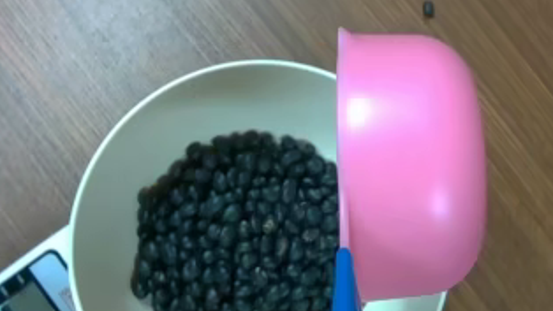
Straight-line distance, the white bowl seen at [111, 181] to the pink scoop seen at [407, 162]: 18.7 centimeters.
The camera is separated from point [294, 274] by 29.0 centimeters.
Behind the pink scoop seen at [407, 162], at a greater camera distance, sits point [2, 85], by 25.5 centimeters.
